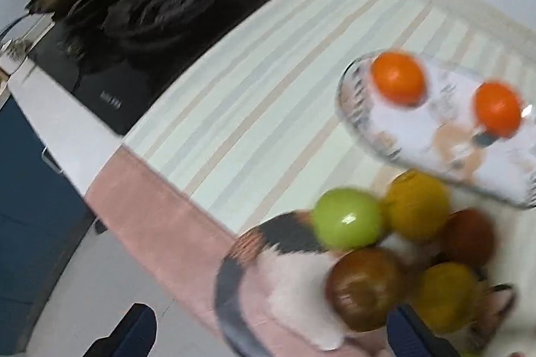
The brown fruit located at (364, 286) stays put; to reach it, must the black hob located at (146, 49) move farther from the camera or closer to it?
Closer.
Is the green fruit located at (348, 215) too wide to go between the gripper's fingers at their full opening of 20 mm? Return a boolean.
True
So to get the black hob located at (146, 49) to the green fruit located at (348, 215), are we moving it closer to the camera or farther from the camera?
Closer.
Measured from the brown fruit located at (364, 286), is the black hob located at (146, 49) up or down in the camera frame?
Up.
